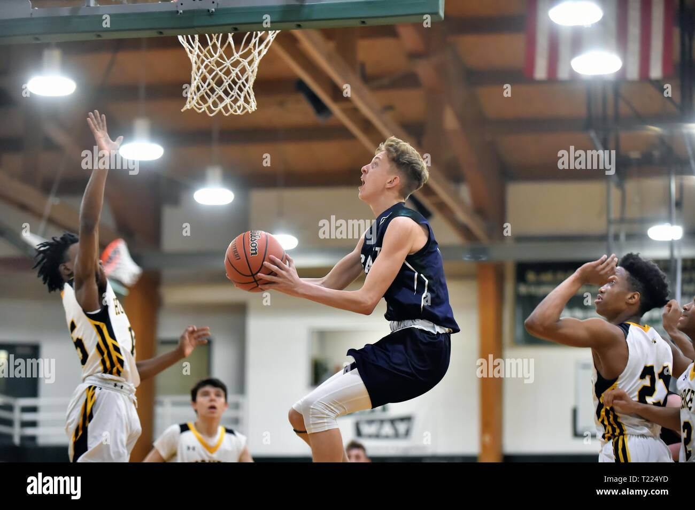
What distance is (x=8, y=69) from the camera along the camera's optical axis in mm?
13516

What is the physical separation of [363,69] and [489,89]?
307 centimetres

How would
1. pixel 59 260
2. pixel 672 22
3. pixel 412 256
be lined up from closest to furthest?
pixel 412 256, pixel 59 260, pixel 672 22

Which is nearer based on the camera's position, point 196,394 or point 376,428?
point 196,394

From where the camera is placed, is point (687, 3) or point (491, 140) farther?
point (491, 140)

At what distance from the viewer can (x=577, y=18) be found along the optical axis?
732cm

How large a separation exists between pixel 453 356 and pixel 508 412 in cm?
134

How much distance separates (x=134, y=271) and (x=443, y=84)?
5260mm

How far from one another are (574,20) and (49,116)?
9.28 m

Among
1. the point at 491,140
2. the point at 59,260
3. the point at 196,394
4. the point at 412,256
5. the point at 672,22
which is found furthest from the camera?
the point at 491,140

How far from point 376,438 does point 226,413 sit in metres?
2.85

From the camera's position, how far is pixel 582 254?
14109 millimetres

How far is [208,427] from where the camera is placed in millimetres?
7395

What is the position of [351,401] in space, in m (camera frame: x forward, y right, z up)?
(4.26, 0.02, -0.70)

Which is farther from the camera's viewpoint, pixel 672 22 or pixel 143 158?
pixel 143 158

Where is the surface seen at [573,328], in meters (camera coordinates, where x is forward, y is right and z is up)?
(4.41, 1.12, -0.36)

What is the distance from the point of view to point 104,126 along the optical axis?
203 inches

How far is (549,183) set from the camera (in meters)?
15.7

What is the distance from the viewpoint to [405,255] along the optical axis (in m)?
4.35

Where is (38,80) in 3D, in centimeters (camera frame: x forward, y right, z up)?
(912, -316, 178)

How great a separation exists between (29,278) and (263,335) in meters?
4.46

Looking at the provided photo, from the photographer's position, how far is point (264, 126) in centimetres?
1506

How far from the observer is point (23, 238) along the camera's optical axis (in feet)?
42.3
